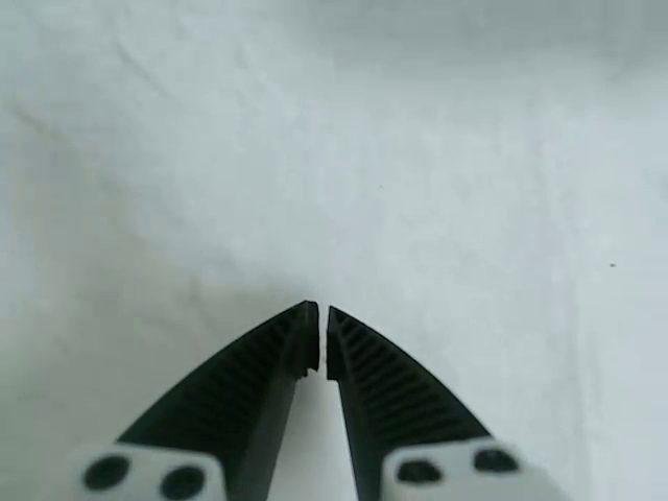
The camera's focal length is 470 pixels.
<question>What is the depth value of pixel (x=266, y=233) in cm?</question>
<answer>13.9 cm.</answer>
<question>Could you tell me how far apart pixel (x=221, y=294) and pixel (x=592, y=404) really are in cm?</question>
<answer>11.0 cm.</answer>
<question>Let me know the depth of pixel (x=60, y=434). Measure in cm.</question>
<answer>13.5 cm.</answer>
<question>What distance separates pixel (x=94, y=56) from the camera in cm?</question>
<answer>14.5 cm.</answer>
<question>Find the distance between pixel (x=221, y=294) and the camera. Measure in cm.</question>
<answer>13.8 cm.</answer>
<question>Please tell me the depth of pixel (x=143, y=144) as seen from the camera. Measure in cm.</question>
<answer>14.2 cm.</answer>
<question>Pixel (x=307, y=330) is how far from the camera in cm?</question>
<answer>12.1 cm.</answer>
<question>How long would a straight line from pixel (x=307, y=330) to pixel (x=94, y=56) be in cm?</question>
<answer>10.7 cm.</answer>
